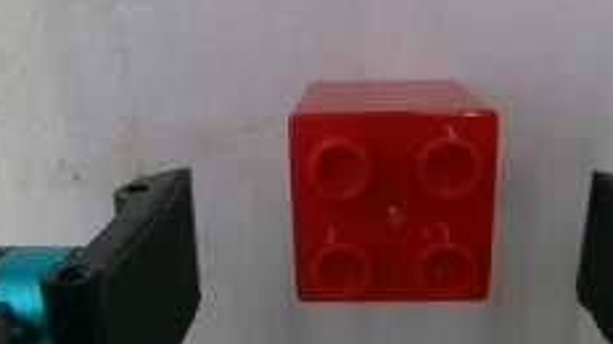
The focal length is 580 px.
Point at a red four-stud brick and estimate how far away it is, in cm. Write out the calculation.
Location: (395, 191)
Edge pixels: (291, 191), (495, 191)
Apparent size = 495 - 291 = 204 px
Physical size ~ 3.1 cm
Depth = focal length * physical size / apparent size = 580 * 3.1 / 204 = 8.8 cm
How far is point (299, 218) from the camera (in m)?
0.090
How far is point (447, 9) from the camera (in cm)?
11.9
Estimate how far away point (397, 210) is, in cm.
8.9
